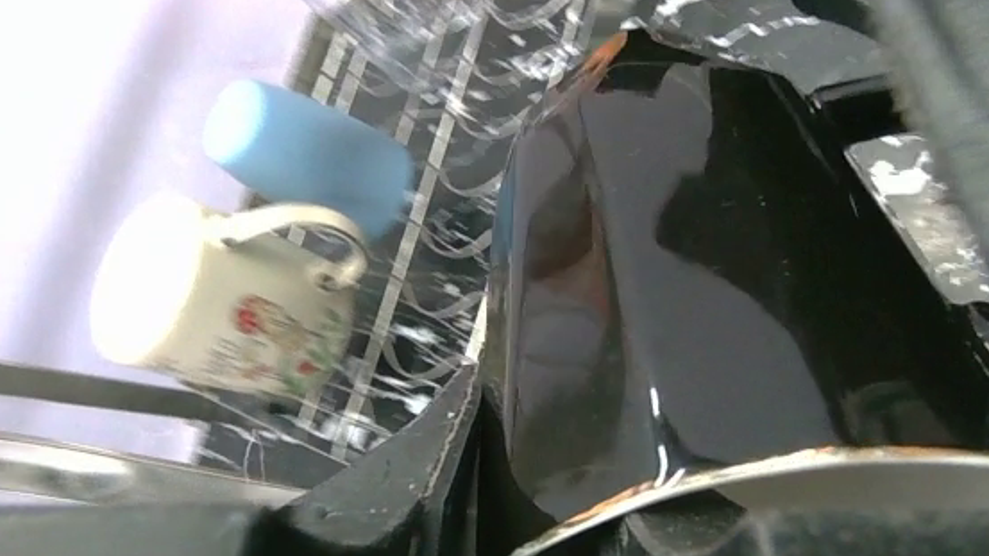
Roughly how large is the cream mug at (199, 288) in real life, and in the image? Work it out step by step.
Physical size ~ 15.1 cm
Endpoints: (96, 274), (353, 309)
Apparent size = sqrt((353 - 96)**2 + (309 - 274)**2) = 259 px
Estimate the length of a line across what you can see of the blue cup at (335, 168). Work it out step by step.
Physical size ~ 12.4 cm
Endpoints: (210, 115), (406, 199)
Apparent size = sqrt((406 - 210)**2 + (199 - 115)**2) = 213 px
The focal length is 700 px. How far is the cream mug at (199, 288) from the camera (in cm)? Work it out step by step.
Depth = focal length * physical size / apparent size = 700 * 15.1 / 259 = 40.8 cm
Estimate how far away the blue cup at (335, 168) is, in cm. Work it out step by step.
Depth = focal length * physical size / apparent size = 700 * 12.4 / 213 = 40.8 cm
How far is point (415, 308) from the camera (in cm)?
49.0
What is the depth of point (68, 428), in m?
0.548
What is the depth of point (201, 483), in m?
0.283
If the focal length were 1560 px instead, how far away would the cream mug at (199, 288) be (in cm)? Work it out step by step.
Depth = focal length * physical size / apparent size = 1560 * 15.1 / 259 = 90.9 cm
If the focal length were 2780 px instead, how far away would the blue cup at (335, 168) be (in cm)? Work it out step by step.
Depth = focal length * physical size / apparent size = 2780 * 12.4 / 213 = 161.8 cm
